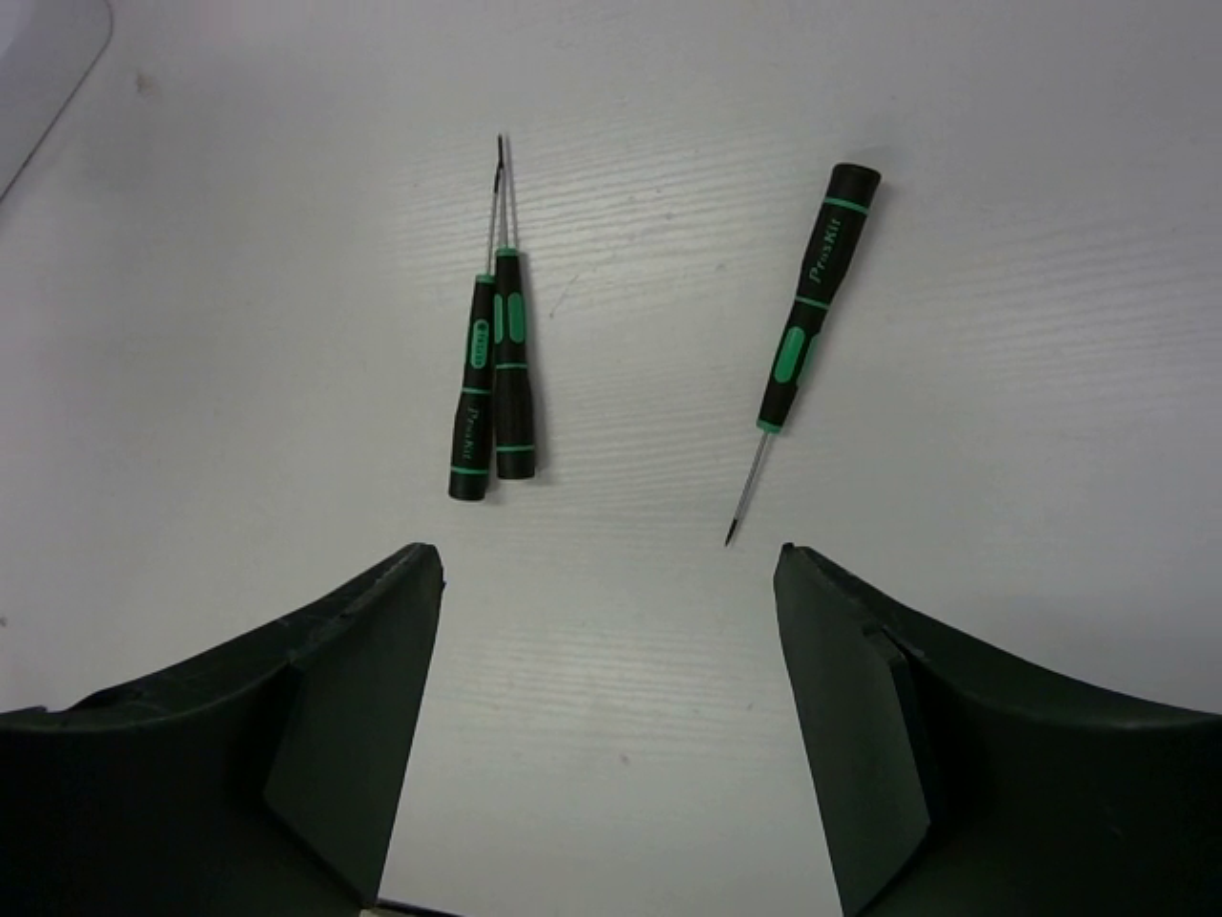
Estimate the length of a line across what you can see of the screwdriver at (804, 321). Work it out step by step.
True span ≈ 14.6 cm
Opposite edges: (726, 545), (859, 166)
Apparent span = √((859 − 726)² + (545 − 166)²) = 402 px
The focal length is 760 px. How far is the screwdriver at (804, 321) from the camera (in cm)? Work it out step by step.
Distance from the camera = focal length × true span / apparent span = 760 × 14.6 / 402 = 27.6 cm
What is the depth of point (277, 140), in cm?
36.3
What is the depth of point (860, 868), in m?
0.100
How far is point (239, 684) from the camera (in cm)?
8.0
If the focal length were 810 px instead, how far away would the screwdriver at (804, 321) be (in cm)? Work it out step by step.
Distance from the camera = focal length × true span / apparent span = 810 × 14.6 / 402 = 29.4 cm
